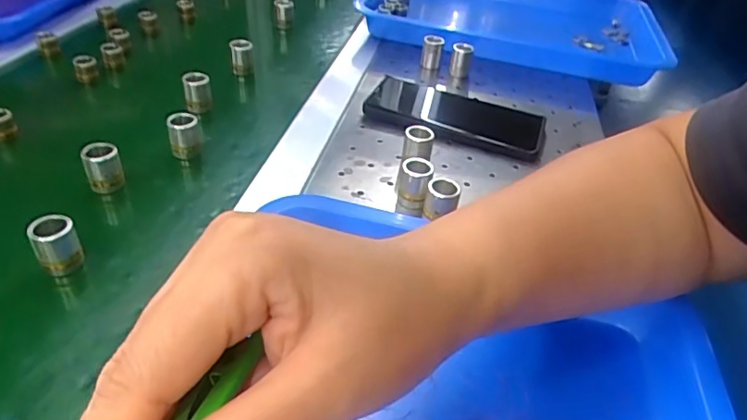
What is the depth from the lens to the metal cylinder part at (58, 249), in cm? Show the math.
Opposite edges: (43, 215), (67, 274)
Actual size across the view ≈ 3.9 cm
Size in pixels = sqrt((67 - 43)^2 + (274 - 215)^2) = 64 px
Focal length ≈ 530 px
Distance from the camera = focal length * actual size / size in pixels = 530 * 3.9 / 64 = 32.3 cm
